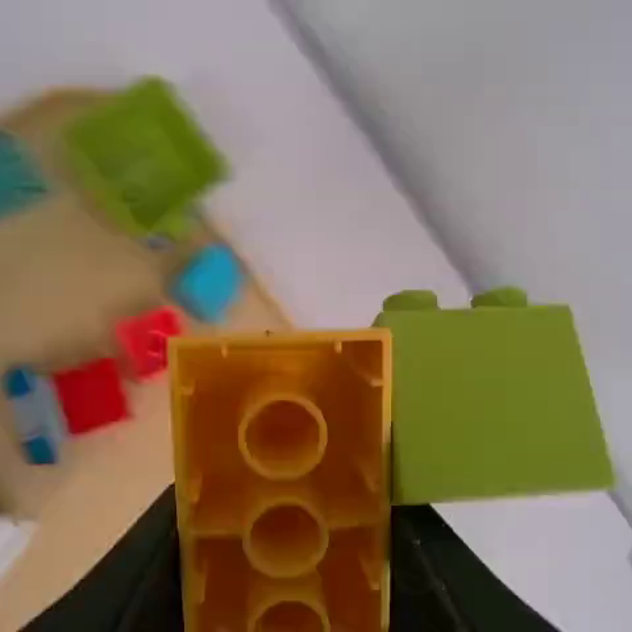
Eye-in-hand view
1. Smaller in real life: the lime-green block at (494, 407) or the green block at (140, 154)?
the lime-green block
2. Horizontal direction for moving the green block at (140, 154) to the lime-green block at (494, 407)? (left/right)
right
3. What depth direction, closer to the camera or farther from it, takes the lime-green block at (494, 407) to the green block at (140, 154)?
farther
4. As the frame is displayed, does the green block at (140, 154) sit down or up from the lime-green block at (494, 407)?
up
